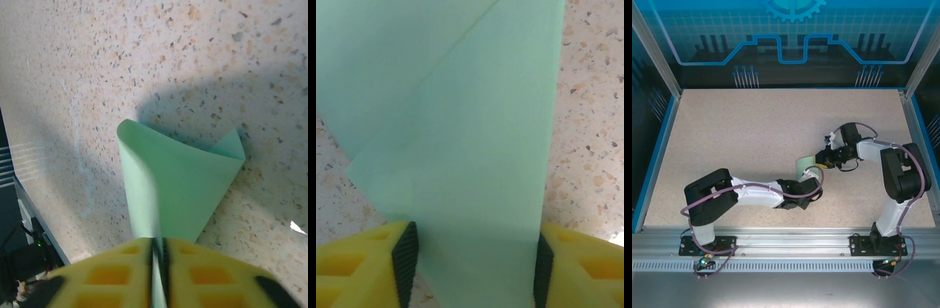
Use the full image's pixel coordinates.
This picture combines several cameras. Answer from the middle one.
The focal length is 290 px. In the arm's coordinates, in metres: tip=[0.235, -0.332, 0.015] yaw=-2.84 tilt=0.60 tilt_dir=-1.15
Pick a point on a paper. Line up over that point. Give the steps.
Paper: pixel (454, 101)
Where the gripper would land: (473, 233)
Error right in the image ≈ -0.007 m
Error up in the image ≈ 0.045 m
Image right, in the arm's axes = (cos(yaw), sin(yaw)) = (cos(-2.84), sin(-2.84)) = (-0.955, -0.297)
Image up, in the arm's axes = (-sin(yaw), cos(yaw)) = (0.297, -0.955)
Move = error right * image right + error up * image up = -0.007 * (-0.955, -0.297) + 0.045 * (0.297, -0.955) = (0.020, -0.041) m
Goal = tip + move = (0.235, -0.332) + (0.020, -0.041) = (0.255, -0.373) m
Length of the move = sqrt(0.020^2 + (-0.041)^2) = 0.046 m
Lined up to begin with (within 0.02 m)? 0.046 >= 0.02, so no
